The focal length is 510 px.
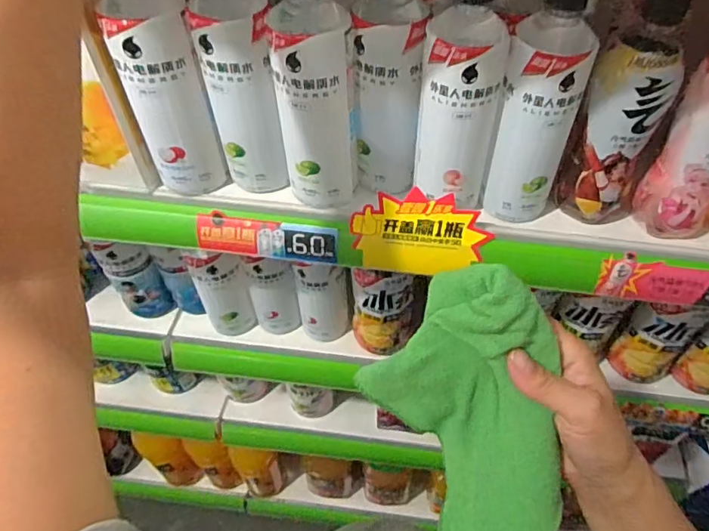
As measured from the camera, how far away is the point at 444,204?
1.532 feet

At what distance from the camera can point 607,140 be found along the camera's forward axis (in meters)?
0.41

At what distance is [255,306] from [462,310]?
505 millimetres

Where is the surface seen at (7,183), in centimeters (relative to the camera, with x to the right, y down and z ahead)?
(-14.3, -3.5, 22.7)

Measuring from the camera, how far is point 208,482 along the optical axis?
4.385 feet

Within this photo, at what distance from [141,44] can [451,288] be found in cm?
30.6

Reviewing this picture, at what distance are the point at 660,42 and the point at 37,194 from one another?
1.336 feet

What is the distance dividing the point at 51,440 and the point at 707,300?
52.4 centimetres

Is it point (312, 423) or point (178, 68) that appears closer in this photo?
point (178, 68)

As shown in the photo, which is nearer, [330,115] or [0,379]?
[0,379]

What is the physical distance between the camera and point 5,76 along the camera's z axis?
22.1cm

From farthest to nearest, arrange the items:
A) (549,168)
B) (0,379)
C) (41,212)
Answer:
(549,168) > (41,212) > (0,379)

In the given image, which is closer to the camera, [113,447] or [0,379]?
[0,379]

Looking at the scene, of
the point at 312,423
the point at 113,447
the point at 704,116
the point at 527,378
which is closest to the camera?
the point at 527,378

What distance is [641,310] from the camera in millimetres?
623

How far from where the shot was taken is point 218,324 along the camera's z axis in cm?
75.7

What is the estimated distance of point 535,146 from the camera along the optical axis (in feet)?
1.37

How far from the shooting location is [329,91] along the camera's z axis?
0.41m

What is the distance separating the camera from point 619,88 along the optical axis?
378 mm

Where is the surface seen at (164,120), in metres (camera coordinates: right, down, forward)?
(-0.163, -0.127, 0.457)

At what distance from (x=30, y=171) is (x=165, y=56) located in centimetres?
22.0

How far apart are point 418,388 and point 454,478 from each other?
8.1cm

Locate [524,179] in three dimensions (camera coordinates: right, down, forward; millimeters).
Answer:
(155, -79, 447)
